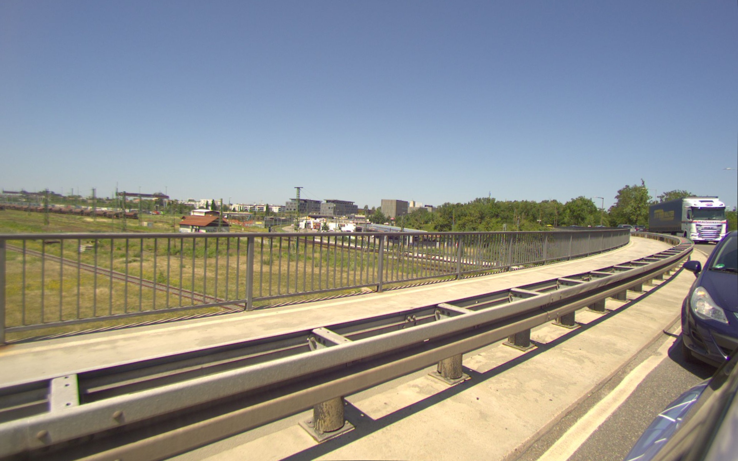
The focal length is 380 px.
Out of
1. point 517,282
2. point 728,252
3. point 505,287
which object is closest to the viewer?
point 728,252

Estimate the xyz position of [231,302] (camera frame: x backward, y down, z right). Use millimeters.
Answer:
(-39837, 7731, -13882)

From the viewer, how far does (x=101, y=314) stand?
32397 mm

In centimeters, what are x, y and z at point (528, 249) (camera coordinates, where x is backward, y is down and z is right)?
(-1037, 62, 447)

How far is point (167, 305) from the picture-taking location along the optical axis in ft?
119

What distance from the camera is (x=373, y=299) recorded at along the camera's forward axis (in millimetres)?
43221

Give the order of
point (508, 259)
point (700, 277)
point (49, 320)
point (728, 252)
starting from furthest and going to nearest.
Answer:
point (49, 320) > point (508, 259) > point (728, 252) > point (700, 277)

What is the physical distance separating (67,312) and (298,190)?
1853 inches

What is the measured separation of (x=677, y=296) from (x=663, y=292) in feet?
0.83

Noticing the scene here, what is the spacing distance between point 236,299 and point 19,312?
17.7m

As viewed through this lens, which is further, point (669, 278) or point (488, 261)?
point (669, 278)

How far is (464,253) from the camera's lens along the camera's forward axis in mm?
8185

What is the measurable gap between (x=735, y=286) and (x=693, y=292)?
0.39 meters

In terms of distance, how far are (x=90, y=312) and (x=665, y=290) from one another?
39495 mm

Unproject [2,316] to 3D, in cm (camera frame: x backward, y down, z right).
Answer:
(-3107, 708, -2948)

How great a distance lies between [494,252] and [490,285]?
68.9 inches

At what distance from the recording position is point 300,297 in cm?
4187

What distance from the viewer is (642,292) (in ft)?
24.8

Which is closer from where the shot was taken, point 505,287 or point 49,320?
point 505,287

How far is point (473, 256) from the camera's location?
8.45 metres

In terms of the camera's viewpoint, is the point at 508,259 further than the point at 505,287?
Yes

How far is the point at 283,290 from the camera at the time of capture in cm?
4495

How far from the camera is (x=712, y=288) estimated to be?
12.9 ft
